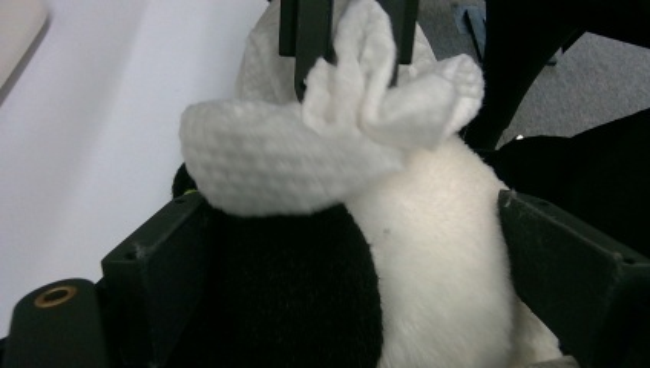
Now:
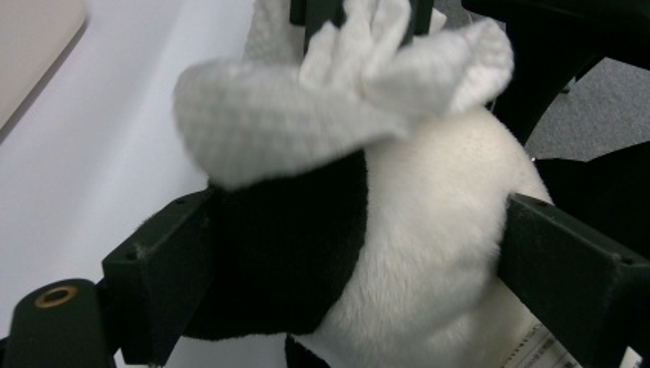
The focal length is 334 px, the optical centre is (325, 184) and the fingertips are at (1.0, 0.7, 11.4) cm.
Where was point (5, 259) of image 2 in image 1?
out of view
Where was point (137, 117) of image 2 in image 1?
[112, 115]
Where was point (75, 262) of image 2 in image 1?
[64, 257]
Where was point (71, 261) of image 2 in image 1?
[60, 256]
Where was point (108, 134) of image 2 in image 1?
[83, 133]
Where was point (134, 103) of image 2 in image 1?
[107, 102]
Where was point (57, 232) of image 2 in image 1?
[43, 229]
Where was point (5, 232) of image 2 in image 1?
out of view
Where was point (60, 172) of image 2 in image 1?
[39, 172]
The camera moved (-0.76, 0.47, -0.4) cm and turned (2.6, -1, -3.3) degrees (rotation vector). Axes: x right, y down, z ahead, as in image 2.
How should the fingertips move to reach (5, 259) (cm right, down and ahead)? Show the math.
Match in image 1: out of view, so can't triangulate
Depth ≈ 21.3 cm
Right of the camera ≈ -20.6 cm
Down from the camera ≈ 4.9 cm
Offset = (right, down, depth) − fingertips = (-20.6, 4.9, 21.3) − (1.0, 0.7, 11.4) = (-21.6, 4.2, 9.9) cm
Would the fingertips close on that exact spot? no
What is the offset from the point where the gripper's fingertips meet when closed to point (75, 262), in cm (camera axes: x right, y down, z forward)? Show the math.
Match in image 1: (64, 257)
Lens distortion: small
Without the rotation = (64, 257) rotated by (-2.6, 1, 3.3) degrees = (67, 257)
Parallax in x = 67 − 75 = -8 px, too small to triangulate
Depth ≈ 21.4 cm
Right of the camera ≈ -16.2 cm
Down from the camera ≈ 5.1 cm
Offset = (right, down, depth) − fingertips = (-16.2, 5.1, 21.4) − (1.0, 0.7, 11.4) = (-17.2, 4.4, 10.0) cm
Would the fingertips close on that exact spot? no
